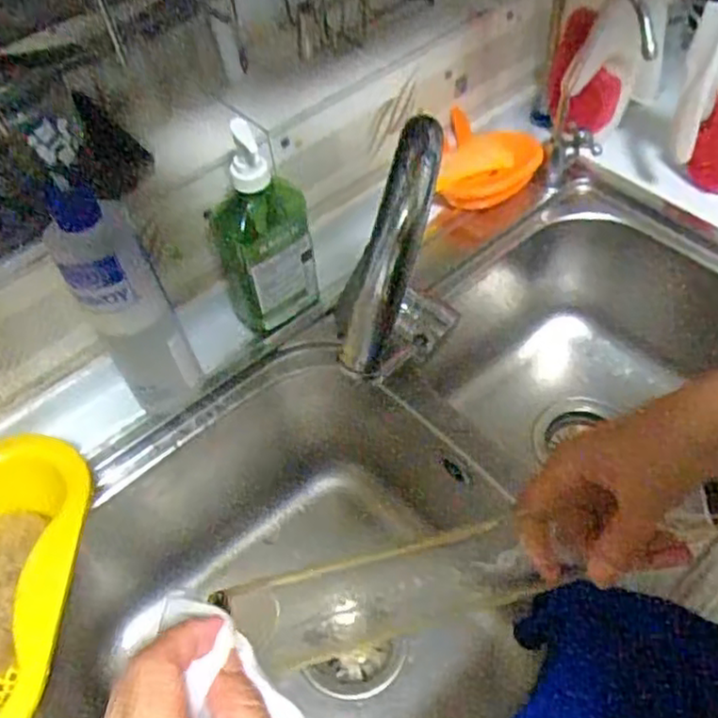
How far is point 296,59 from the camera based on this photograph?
2.288ft

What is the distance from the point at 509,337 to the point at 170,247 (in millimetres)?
431

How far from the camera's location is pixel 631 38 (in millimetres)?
717

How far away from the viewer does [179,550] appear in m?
0.722

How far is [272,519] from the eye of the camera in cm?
76.0

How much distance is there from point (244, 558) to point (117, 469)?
21.1 centimetres

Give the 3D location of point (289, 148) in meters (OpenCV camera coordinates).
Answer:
(-0.064, -0.195, 0.639)

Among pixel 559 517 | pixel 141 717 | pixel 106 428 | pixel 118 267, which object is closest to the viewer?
pixel 141 717

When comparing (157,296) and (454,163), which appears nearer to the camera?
(157,296)

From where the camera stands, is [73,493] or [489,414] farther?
[489,414]

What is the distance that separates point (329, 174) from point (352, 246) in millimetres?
81

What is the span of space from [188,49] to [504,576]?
1.675 ft

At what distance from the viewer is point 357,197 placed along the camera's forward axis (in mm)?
734

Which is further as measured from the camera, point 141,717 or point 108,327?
point 108,327

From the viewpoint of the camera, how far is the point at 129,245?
0.526 meters

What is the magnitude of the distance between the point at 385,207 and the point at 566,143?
0.438m

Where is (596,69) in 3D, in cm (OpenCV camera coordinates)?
(25.3, -30.8, 73.2)

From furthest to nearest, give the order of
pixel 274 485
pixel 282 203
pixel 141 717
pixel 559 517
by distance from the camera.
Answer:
1. pixel 274 485
2. pixel 282 203
3. pixel 559 517
4. pixel 141 717

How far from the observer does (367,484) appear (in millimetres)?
780

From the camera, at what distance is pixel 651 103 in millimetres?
786

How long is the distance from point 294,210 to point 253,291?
0.086 metres

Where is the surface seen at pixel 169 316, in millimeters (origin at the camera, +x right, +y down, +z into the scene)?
(-156, -35, 568)

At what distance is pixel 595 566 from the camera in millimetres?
364
